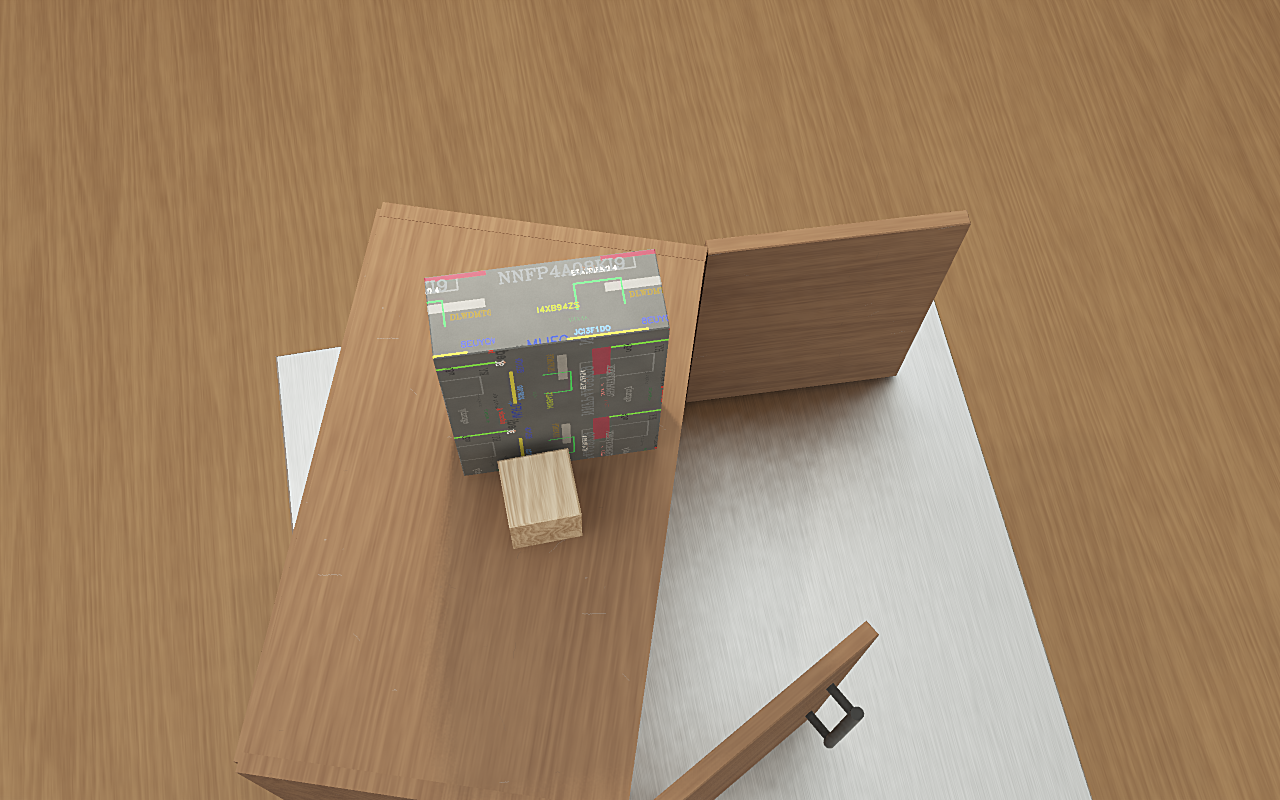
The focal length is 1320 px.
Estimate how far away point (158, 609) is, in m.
2.063
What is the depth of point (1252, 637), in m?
2.095
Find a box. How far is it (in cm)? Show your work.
Location: (551, 357)
Edges: (438, 377), (667, 348)
Apparent size = √((667 − 438)² + (377 − 348)²) = 231 px
Actual size ≈ 14.9 cm
Depth = focal length × actual size ÷ apparent size = 1320 × 14.9 ÷ 231 = 85.1 cm
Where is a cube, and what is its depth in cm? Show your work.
Location: (540, 498)
Edges: (533, 455), (549, 541)
Apparent size = √((549 − 533)² + (541 − 455)²) = 87 px
Actual size ≈ 6.6 cm
Depth = focal length × actual size ÷ apparent size = 1320 × 6.6 ÷ 87 = 100.1 cm
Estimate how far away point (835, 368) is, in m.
1.357
